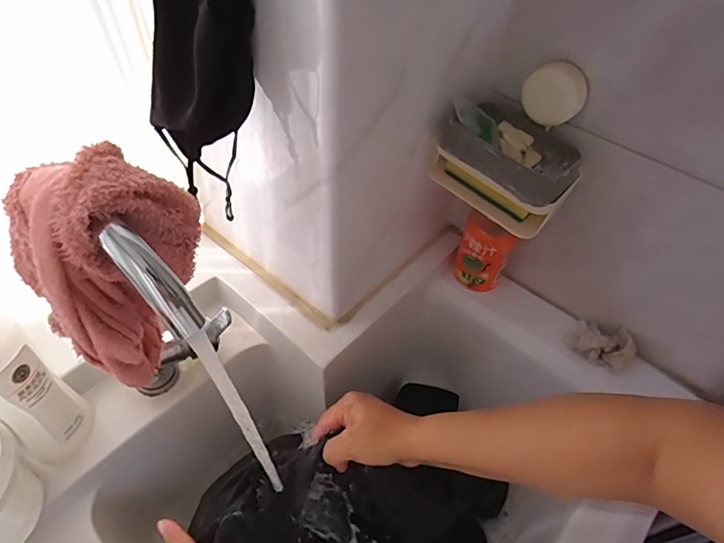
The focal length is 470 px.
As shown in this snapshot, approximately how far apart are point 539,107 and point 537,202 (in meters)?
0.100

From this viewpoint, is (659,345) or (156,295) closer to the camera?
(156,295)

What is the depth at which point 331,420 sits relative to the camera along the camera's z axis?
469mm

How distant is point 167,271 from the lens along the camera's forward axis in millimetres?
284

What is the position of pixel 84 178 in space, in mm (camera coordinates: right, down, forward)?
(-156, -52, 262)

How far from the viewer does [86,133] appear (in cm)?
47.7

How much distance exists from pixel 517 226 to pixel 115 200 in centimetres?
35.5

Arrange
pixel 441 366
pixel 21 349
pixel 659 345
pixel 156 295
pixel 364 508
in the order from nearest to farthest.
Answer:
pixel 156 295, pixel 21 349, pixel 364 508, pixel 659 345, pixel 441 366

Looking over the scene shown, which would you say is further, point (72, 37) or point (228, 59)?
point (72, 37)

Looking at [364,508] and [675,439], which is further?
[364,508]

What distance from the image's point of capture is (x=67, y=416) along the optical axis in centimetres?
45.2

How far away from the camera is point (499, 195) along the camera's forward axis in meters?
0.460

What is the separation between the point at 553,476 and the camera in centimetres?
38.6

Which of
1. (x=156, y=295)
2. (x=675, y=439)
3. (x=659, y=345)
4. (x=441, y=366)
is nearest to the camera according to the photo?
(x=156, y=295)

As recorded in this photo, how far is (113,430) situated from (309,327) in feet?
0.770

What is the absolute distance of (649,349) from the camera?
1.775ft

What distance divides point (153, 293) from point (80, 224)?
0.055 metres

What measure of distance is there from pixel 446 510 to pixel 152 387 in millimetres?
337

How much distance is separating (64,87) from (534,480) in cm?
55.2

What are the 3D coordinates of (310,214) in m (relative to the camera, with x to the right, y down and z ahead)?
(-0.050, -0.055, 0.451)

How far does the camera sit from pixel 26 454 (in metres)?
0.454

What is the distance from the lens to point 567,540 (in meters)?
0.450

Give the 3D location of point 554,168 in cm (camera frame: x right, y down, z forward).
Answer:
(18.4, -9.8, 45.5)
